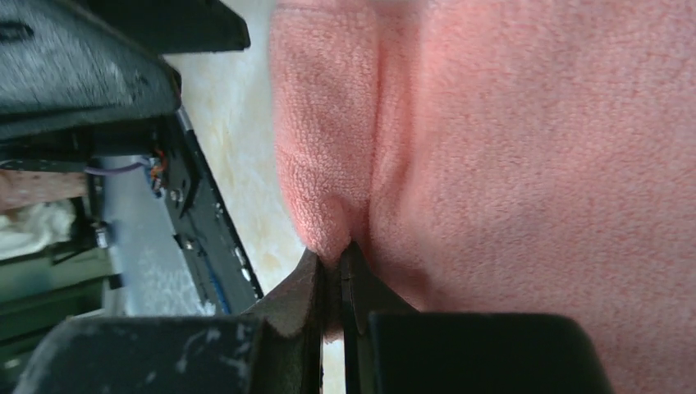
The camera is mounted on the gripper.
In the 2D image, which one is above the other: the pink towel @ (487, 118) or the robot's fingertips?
the pink towel @ (487, 118)
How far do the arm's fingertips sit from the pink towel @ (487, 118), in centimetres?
approximately 7.8 cm
